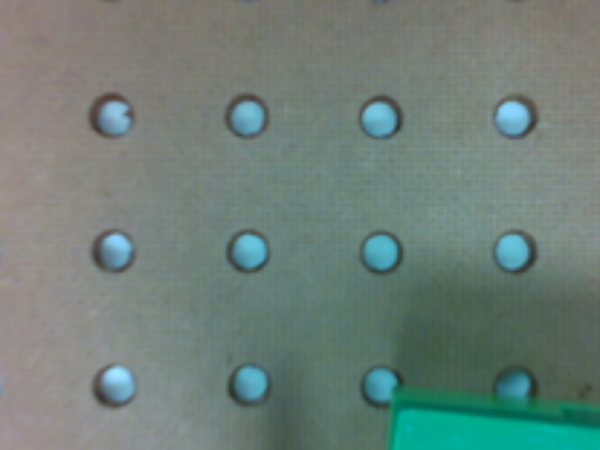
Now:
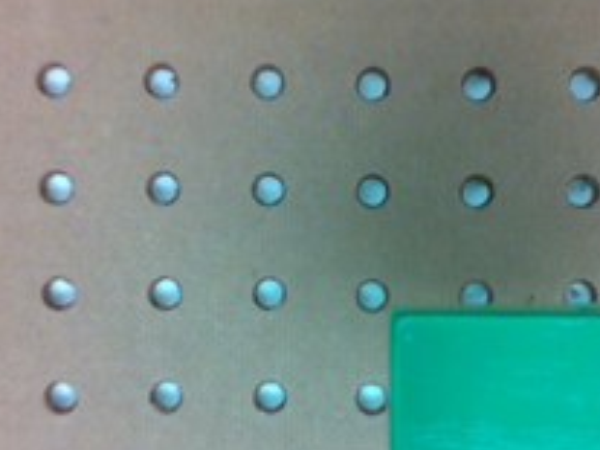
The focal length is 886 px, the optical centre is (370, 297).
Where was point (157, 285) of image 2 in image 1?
[105, 376]
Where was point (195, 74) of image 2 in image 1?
[155, 106]
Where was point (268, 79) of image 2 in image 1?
[247, 113]
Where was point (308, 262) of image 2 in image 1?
[299, 344]
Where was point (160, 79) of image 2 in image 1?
[111, 114]
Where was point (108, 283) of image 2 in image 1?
[42, 373]
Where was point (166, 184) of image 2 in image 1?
[117, 246]
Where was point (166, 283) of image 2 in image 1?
[116, 372]
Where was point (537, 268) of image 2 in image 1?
[594, 349]
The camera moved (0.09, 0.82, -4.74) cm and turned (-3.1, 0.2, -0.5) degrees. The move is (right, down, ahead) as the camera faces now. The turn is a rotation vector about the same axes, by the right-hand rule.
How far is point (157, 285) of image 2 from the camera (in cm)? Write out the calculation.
In image 1: (105, 376)
Lens distortion: small
With the camera's turn undone = (105, 376) rotated by (3.1, -0.2, 0.5) degrees = (102, 326)
Disparity in x = 102 - 157 = -55 px
Pixels from centre = 102 - 370 = -268 px
Depth = (focal length · move right - pixels from centre · move ahead) / disparity = (886 · 0.09 - (-268) · (-4.74)) / (-55) = (79.74 - 1270.32) / (-55) = -1190.58 / (-55) = 21.6 cm
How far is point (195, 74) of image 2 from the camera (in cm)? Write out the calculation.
In image 1: (155, 106)
Lens distortion: small
With the camera's turn undone = (155, 106) rotated by (3.1, -0.2, 0.5) degrees = (151, 53)
Disparity in x = 151 - 195 = -44 px
Pixels from centre = 151 - 370 = -219 px
Depth = (focal length · move right - pixels from centre · move ahead) / disparity = (886 · 0.09 - (-219) · (-4.74)) / (-44) = (79.74 - 1038.06) / (-44) = -958.32 / (-44) = 21.8 cm
